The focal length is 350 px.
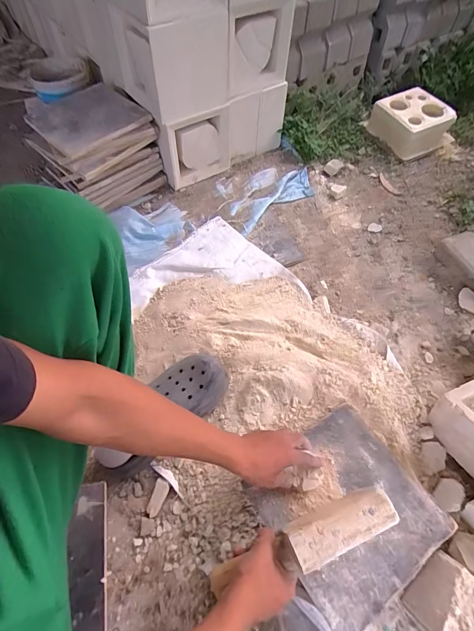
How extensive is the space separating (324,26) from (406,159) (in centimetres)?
48.3

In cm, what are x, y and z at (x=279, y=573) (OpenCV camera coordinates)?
(5.4, 32.3, 44.3)

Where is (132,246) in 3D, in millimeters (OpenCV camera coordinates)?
(-270, -180, 918)

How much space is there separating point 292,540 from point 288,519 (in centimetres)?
11.2

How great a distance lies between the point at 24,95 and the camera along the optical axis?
46.97 inches

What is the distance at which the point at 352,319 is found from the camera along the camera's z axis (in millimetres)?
807

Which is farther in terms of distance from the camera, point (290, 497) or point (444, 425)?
point (444, 425)

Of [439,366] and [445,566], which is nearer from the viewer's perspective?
[445,566]

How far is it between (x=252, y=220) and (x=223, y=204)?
10.1 cm

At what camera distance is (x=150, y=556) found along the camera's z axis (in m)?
0.585

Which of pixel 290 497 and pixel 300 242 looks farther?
pixel 300 242

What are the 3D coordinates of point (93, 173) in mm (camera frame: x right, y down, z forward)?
(-350, -346, 863)

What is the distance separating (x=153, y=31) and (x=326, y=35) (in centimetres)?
65.8

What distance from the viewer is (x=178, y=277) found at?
87.3 cm

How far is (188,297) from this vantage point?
32.74 inches

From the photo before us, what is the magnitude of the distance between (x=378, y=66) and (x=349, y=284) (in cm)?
92.9

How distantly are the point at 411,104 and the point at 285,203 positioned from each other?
2.004 feet

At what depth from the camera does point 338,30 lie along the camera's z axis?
112.0cm

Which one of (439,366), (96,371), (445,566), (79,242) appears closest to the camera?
(79,242)

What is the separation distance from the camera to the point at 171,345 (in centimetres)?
75.5

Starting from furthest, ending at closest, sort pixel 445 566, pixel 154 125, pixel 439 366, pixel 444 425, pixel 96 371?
1. pixel 154 125
2. pixel 439 366
3. pixel 444 425
4. pixel 445 566
5. pixel 96 371

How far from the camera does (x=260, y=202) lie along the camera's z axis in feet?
3.406

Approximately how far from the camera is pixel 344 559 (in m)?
0.523
